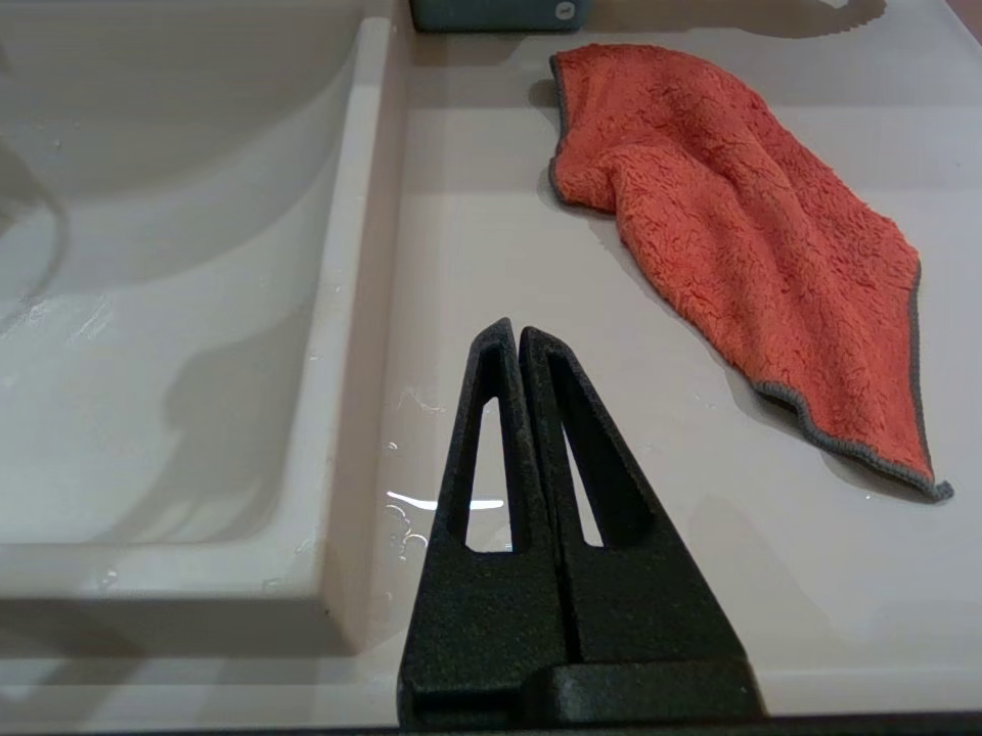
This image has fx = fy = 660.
Q: Please, the length of the orange-red terry towel? No need to be exact. Reply in plain English.
A: Approximately 25cm.
Q: Could you work out the distance between the sink basin at (x=97, y=456) and the orange-red terry towel at (x=774, y=262)? No need to be exact. Reply in plain English.
A: approx 33cm
